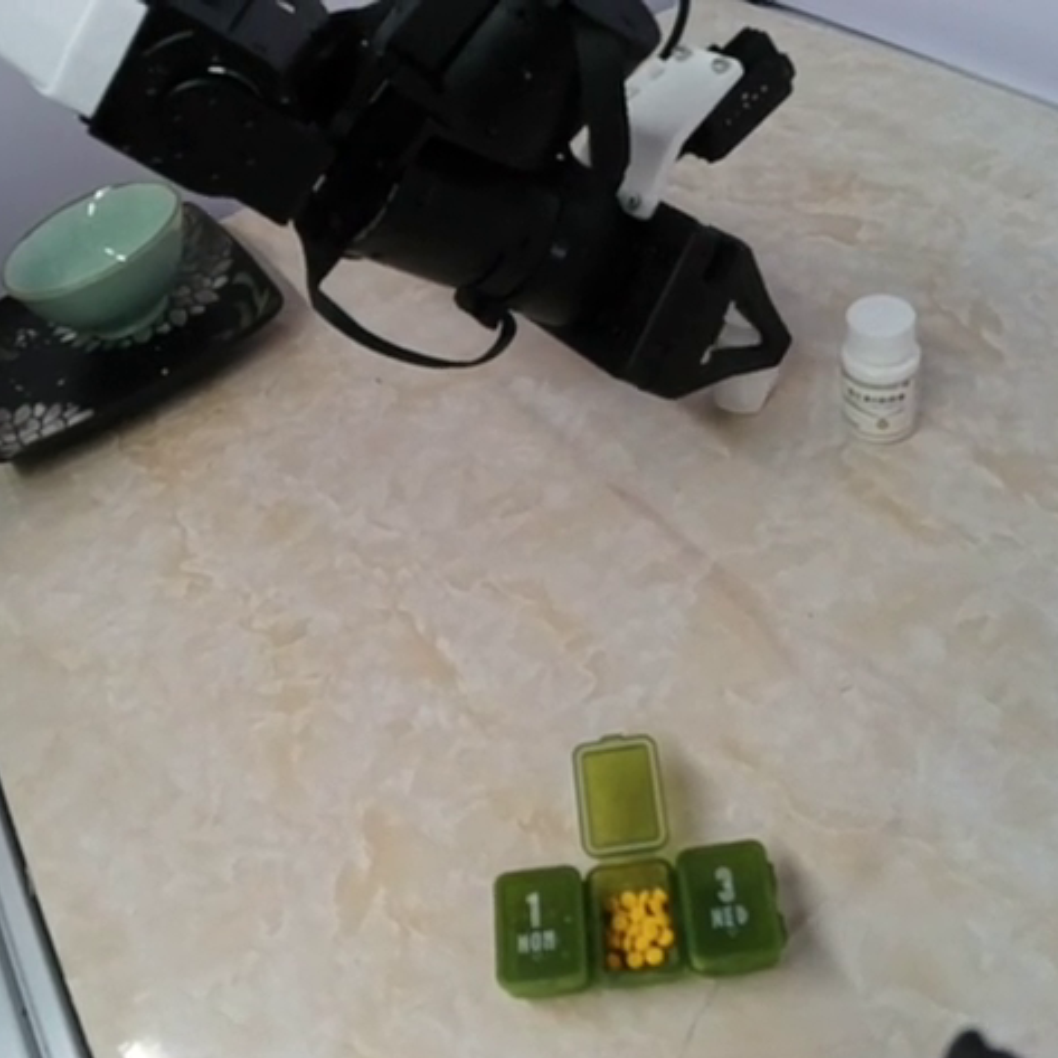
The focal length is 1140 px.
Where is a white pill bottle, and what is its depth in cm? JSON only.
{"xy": [882, 356], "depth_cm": 44.6}
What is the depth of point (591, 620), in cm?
45.4
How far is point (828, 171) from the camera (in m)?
0.64
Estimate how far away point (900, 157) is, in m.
0.63
